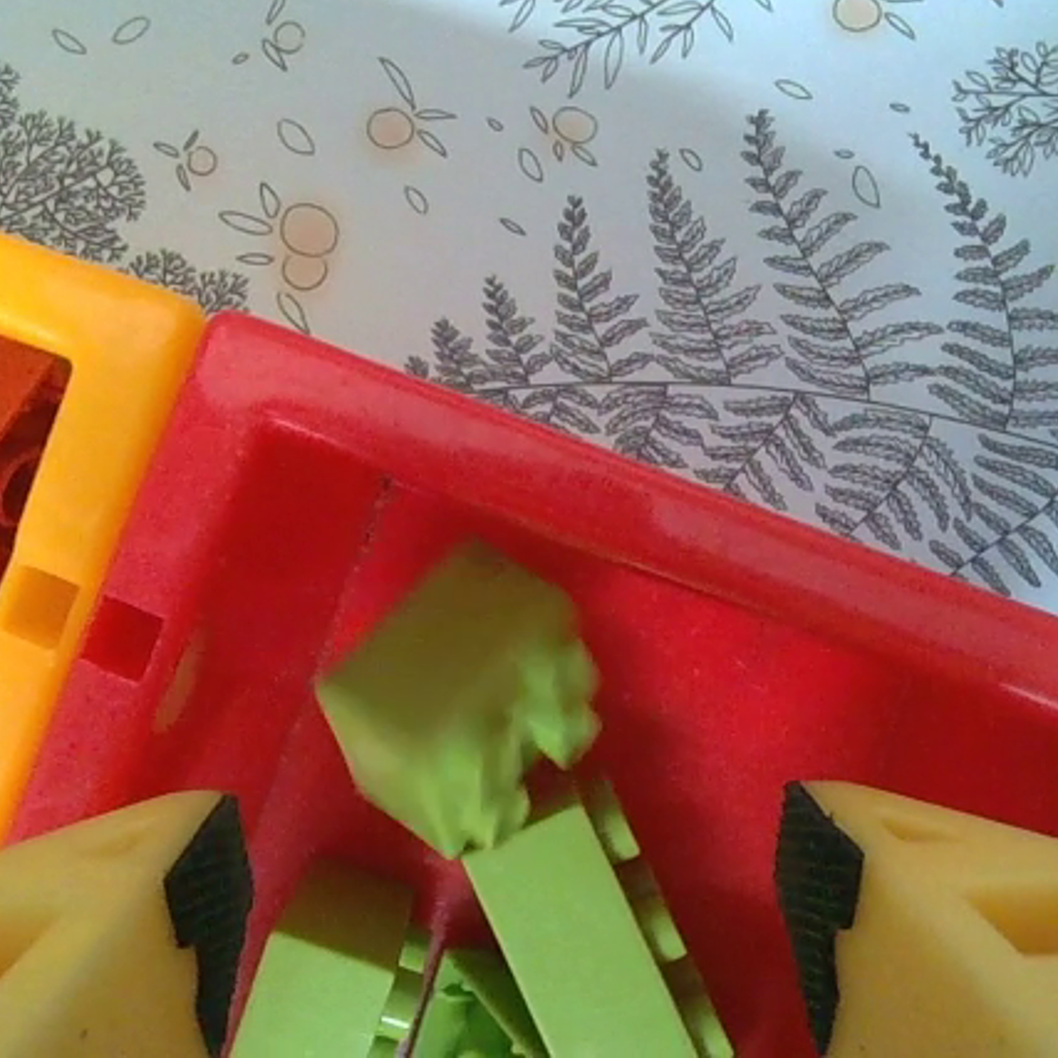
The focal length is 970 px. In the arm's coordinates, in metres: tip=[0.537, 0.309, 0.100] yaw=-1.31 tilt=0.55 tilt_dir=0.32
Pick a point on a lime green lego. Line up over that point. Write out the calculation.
Lime green lego: pixel (474, 680)
Where the gripper would land: (521, 745)
Gap right in the picture: about -0.007 m
Gap up in the picture: about 0.010 m
Picture right, in the arm's axes = (cos(yaw), sin(yaw)) = (cos(-1.31), sin(-1.31)) = (0.258, -0.966)
Picture up, in the arm's axes = (-sin(yaw), cos(yaw)) = (0.966, 0.258)
Move = gap right * picture right + gap up * picture up = -0.007 * (0.258, -0.966) + 0.010 * (0.966, 0.258) = (0.008, 0.009) m
New position = tip + move = (0.537, 0.309) + (0.008, 0.009) = (0.545, 0.318) m
Distance to move = sqrt(0.008^2 + 0.009^2) = 0.012 m
Lined up to begin with (within 0.02 m)? 0.012 < 0.02, so yes
